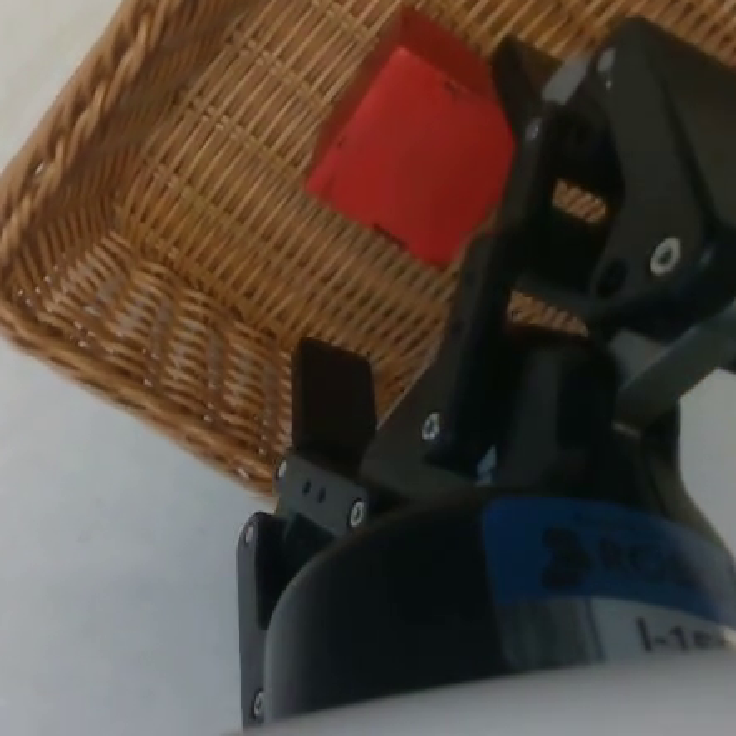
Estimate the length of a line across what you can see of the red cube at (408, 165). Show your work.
Real size ~ 6.1 cm
Endpoints: (369, 226), (479, 56)
Size in pixels = sqrt((479 - 369)**2 + (226 - 56)**2) = 202 px
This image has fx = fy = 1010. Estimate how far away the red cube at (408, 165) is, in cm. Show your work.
Distance from the camera = focal length * real size / size in pixels = 1010 * 6.1 / 202 = 30.5 cm
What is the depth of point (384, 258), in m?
0.366
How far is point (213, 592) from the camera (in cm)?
49.3
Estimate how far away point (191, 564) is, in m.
0.483
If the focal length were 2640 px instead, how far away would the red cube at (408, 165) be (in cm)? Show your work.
Distance from the camera = focal length * real size / size in pixels = 2640 * 6.1 / 202 = 79.7 cm
